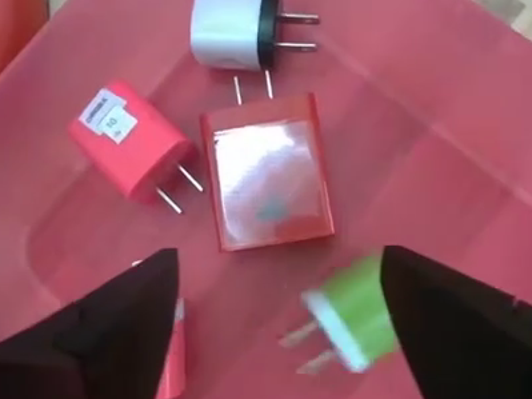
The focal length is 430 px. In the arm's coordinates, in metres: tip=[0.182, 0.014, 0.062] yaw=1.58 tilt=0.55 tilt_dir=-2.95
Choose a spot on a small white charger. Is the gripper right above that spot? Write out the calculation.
Small white charger: pixel (239, 15)
Going straight down, the gripper lands at: (291, 271)
Error right in the picture ≈ -0.018 m
Error up in the picture ≈ 0.102 m
Picture right, in the arm's axes = (cos(yaw), sin(yaw)) = (cos(1.58), sin(1.58)) = (-0.009, 1.000)
Picture up, in the arm's axes = (-sin(yaw), cos(yaw)) = (-1.000, -0.009)
Move = error right * picture right + error up * picture up = -0.018 * (-0.009, 1.000) + 0.102 * (-1.000, -0.009) = (-0.102, -0.019) m
Target = tip + move = (0.182, 0.014) + (-0.102, -0.019) = (0.080, -0.005) m
Distance to move = sqrt((-0.102)^2 + (-0.019)^2) = 0.104 m
Lined up (within 0.02 m)? 0.104 >= 0.02, so no
